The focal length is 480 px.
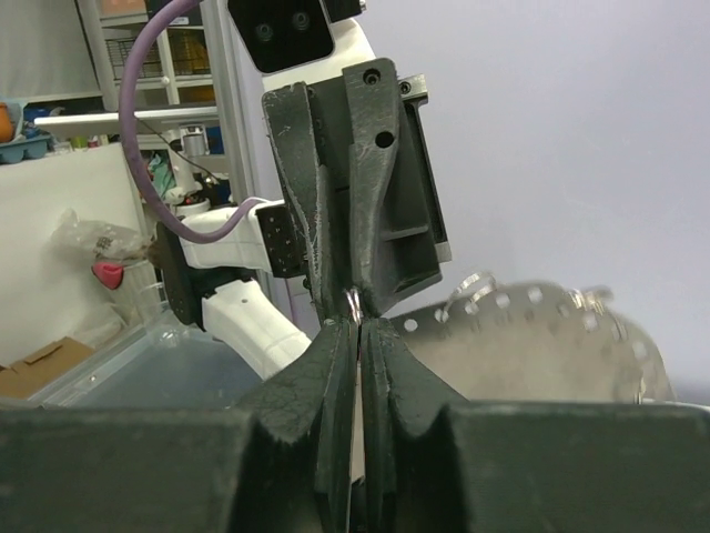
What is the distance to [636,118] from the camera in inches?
20.02

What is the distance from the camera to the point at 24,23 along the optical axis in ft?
8.213

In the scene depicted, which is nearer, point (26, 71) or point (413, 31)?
point (413, 31)

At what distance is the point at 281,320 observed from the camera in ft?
1.684

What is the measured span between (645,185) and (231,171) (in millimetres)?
549

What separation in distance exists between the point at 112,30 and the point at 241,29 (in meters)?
3.315

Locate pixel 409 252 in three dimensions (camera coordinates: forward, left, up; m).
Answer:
(0.213, -0.024, 0.006)

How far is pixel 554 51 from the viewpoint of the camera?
0.511m

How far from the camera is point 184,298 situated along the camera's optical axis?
20.80 inches

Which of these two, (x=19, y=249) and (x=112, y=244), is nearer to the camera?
(x=19, y=249)

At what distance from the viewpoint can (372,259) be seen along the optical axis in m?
0.157

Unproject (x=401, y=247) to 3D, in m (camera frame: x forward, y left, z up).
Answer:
(0.212, -0.020, 0.009)

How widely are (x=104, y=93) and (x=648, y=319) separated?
3241 millimetres

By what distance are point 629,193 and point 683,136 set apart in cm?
7.8

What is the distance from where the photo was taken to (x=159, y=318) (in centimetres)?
83.2

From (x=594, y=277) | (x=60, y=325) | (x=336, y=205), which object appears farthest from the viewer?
(x=60, y=325)

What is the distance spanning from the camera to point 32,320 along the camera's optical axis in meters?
2.315
